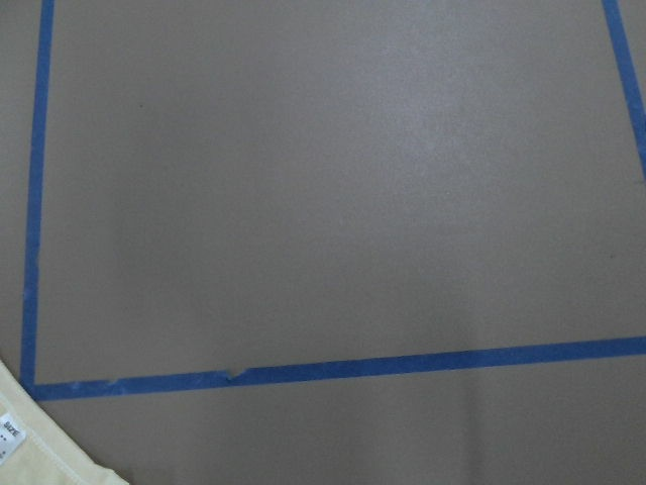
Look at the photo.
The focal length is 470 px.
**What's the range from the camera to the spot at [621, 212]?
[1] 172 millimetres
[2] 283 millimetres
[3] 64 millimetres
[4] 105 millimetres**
2

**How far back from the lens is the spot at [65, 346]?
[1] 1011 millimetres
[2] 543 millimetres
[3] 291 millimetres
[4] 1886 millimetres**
3

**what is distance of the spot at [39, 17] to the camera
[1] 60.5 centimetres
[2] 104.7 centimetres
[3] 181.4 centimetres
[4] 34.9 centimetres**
4

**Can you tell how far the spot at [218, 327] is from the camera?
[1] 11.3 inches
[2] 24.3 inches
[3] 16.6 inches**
1

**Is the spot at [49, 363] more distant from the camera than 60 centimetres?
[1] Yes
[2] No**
2

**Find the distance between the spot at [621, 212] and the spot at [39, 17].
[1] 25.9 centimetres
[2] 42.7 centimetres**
2

